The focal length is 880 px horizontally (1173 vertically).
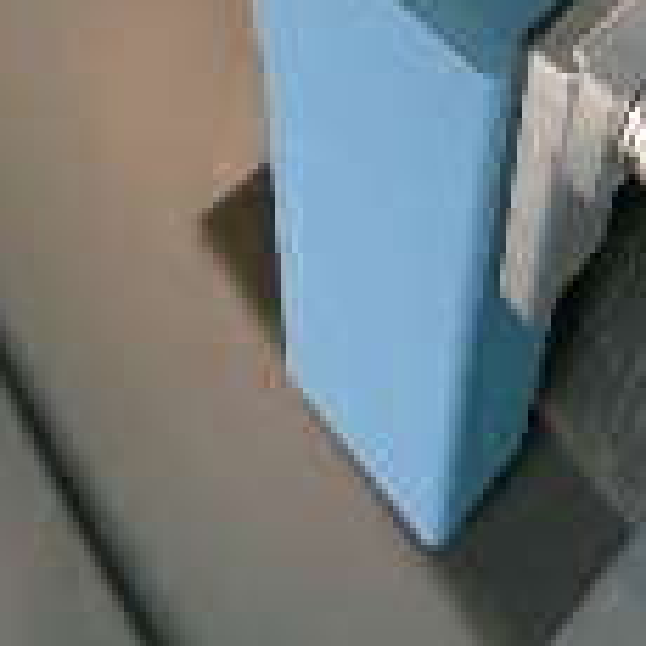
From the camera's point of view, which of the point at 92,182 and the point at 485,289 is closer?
the point at 485,289

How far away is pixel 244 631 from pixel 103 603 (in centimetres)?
5.5

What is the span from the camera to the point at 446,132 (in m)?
0.125

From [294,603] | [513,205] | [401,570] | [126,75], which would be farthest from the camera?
[126,75]

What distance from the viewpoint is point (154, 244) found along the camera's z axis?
0.987ft

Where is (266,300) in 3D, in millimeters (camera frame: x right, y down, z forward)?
(-14, -4, 227)

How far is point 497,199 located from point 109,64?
21.0cm

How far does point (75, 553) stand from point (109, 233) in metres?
0.087

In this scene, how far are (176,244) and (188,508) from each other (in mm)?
67

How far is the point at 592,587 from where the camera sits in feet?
0.657

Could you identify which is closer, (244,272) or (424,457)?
(424,457)

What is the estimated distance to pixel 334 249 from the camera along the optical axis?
0.547ft

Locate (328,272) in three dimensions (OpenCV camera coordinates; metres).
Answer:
(0.001, -0.007, 0.172)

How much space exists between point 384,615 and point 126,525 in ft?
0.359

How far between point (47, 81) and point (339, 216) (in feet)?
0.668

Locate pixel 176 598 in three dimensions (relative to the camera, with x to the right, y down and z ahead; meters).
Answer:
(-0.050, 0.071, 0.309)

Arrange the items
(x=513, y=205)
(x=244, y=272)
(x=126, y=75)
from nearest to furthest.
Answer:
1. (x=513, y=205)
2. (x=244, y=272)
3. (x=126, y=75)

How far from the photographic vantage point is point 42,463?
1.095 feet

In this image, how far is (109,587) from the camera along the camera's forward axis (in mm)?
316

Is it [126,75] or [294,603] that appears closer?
[294,603]

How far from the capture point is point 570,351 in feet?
0.688

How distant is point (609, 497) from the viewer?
20.7cm

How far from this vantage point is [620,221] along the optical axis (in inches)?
7.86
